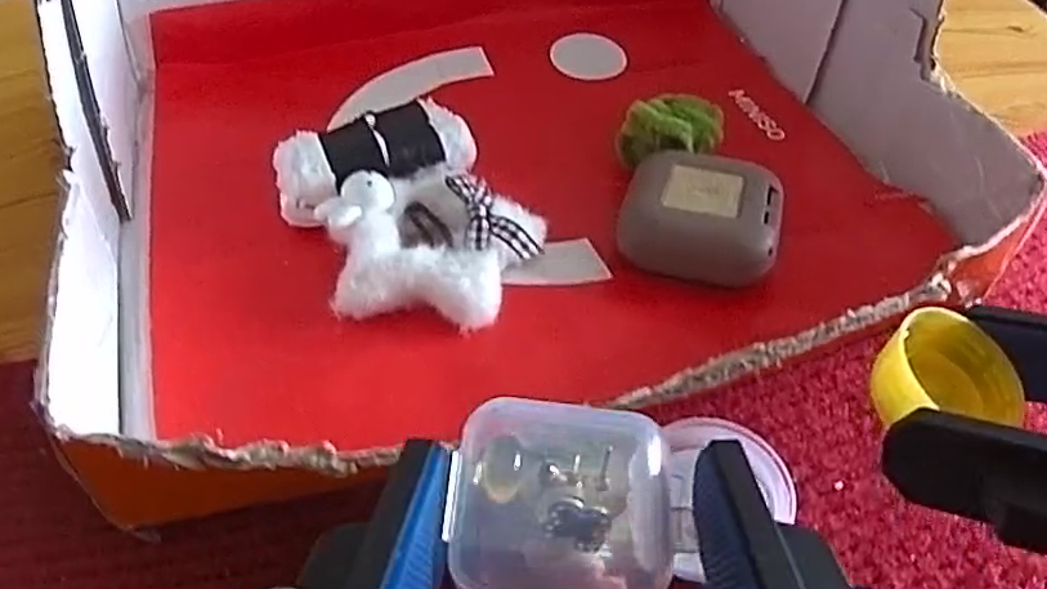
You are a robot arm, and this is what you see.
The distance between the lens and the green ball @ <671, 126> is 25.9 cm.
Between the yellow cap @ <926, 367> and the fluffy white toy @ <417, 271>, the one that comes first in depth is the yellow cap.
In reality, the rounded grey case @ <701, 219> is 4.8 cm wide.
